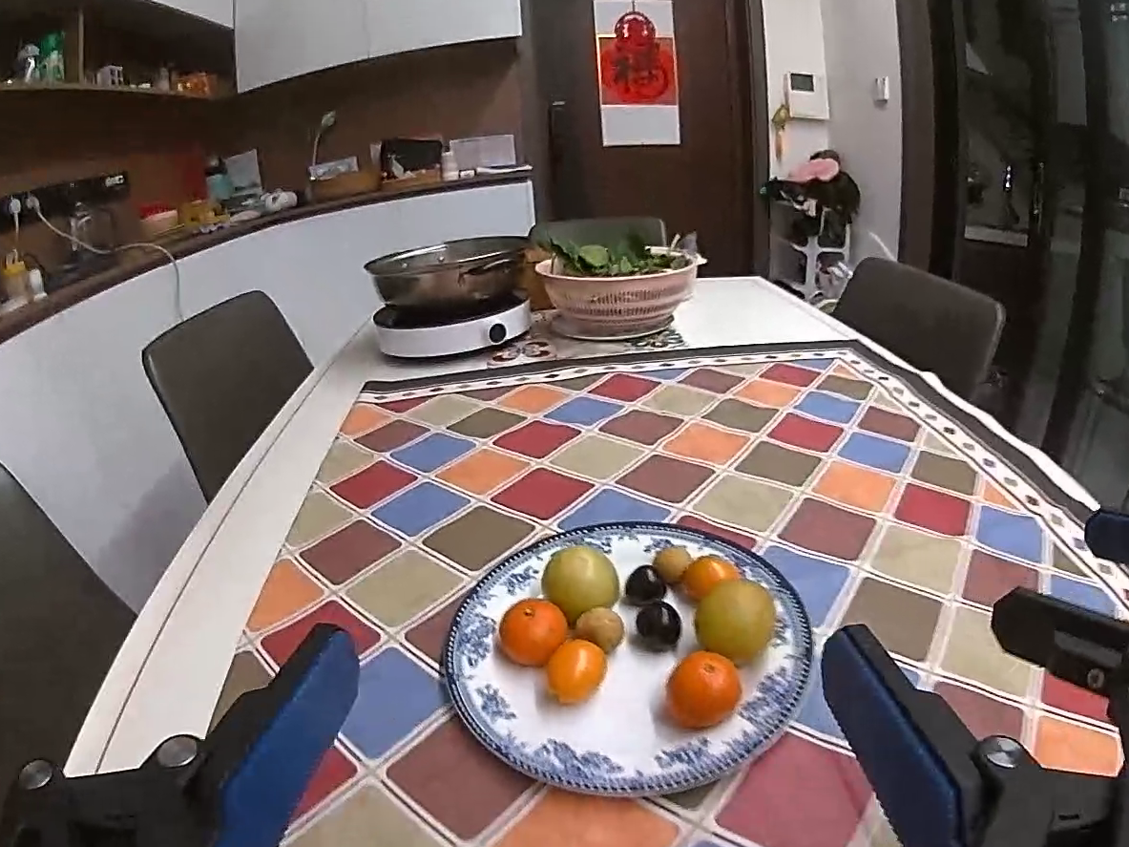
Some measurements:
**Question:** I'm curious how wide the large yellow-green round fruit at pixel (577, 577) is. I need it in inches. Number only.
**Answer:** 1.8

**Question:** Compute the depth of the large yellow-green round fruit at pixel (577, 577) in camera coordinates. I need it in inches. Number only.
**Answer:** 13.7

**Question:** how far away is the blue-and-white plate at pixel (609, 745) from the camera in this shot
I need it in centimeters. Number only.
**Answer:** 27.6

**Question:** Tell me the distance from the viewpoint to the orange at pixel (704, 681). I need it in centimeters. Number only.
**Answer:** 27.8

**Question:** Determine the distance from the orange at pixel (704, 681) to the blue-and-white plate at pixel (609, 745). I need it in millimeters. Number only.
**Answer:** 59

